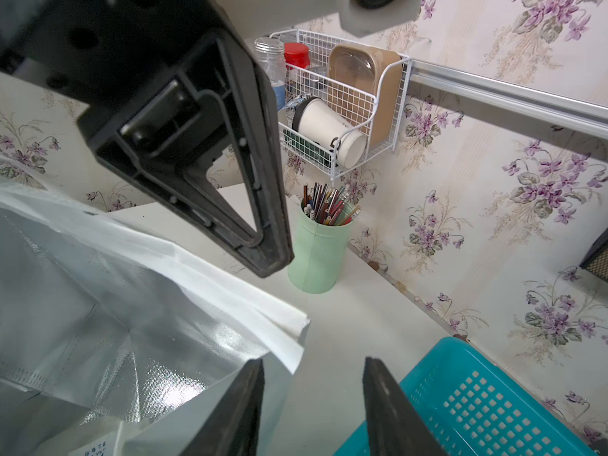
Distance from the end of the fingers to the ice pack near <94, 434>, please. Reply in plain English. Straight-line range from the fingertips to the ice pack near <94, 434>: 31.5 centimeters.
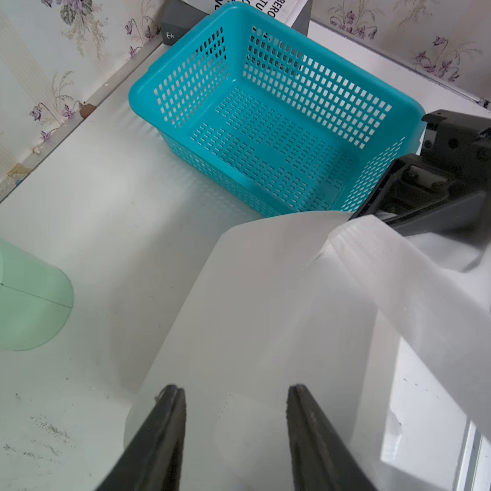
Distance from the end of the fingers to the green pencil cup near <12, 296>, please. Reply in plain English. Straight-line range from the fingertips to the green pencil cup near <12, 296>: 26.3 centimeters.
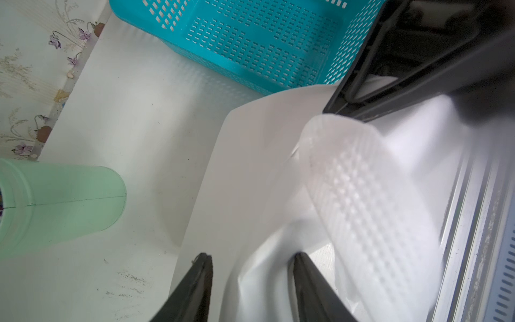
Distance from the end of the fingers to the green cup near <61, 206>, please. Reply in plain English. Straight-line range from the fingertips to the green cup near <61, 206>: 25.3 centimeters.
